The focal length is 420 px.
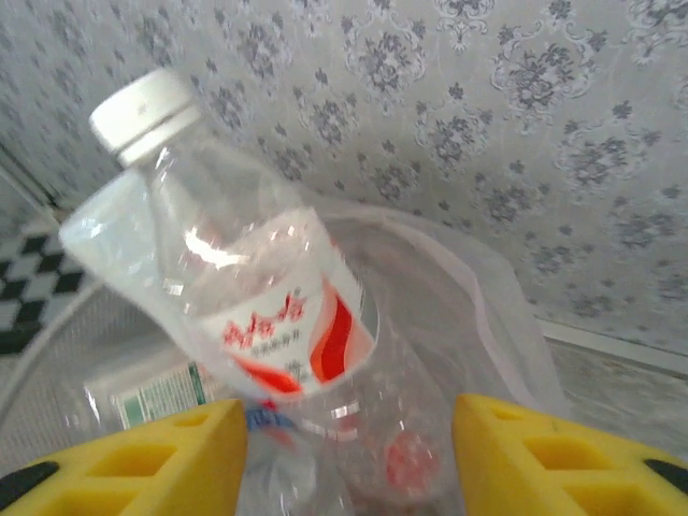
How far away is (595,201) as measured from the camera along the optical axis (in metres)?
0.36

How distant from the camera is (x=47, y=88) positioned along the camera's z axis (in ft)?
1.72

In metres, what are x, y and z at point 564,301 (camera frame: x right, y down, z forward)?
(0.249, 0.049, 0.474)

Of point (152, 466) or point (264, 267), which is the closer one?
point (152, 466)

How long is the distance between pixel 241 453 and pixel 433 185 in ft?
1.18

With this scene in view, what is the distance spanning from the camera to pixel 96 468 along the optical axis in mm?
63

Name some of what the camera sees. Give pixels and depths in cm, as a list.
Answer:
- white-capped bottle (258, 290): 14.2 cm

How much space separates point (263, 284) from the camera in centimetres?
14.2

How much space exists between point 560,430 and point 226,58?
406 millimetres

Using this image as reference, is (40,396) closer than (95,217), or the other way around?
(95,217)

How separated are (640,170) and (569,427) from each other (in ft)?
1.07

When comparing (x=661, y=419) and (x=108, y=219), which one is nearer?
(x=108, y=219)

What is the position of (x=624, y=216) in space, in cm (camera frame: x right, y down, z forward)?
(24.0, -3.6, 35.9)

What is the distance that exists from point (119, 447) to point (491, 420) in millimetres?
65

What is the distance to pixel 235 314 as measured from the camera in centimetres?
14.5

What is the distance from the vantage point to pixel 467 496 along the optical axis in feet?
0.28

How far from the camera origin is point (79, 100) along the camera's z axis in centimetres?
51.9

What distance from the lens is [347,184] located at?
1.504ft
